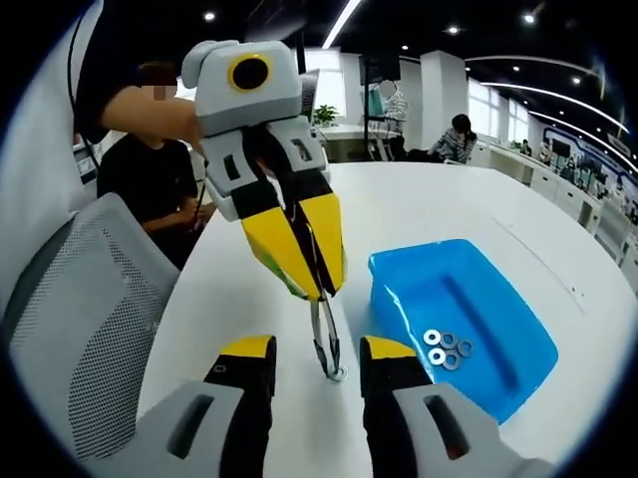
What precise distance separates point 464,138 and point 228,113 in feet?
7.308

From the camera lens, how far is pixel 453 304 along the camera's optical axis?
180 millimetres

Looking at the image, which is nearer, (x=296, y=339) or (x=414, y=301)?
(x=296, y=339)

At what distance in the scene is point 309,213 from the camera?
10.1cm

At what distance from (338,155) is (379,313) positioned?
3.016 metres

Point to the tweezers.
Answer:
(324, 329)

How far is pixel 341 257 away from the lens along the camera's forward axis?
0.096 meters

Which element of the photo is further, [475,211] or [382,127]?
[382,127]

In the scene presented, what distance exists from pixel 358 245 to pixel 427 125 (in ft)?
14.894

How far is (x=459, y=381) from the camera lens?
11.4cm

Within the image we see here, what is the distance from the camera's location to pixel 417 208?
37.0 centimetres

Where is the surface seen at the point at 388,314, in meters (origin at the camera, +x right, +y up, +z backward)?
(0.053, -0.056, -0.153)

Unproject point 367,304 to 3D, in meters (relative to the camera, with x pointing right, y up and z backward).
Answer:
(0.046, -0.060, -0.198)

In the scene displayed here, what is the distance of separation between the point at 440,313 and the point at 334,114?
11.400 feet

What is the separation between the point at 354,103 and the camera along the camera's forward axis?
11.796ft

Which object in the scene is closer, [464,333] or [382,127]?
[464,333]

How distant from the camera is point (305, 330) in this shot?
0.584 ft

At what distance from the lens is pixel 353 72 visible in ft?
10.675
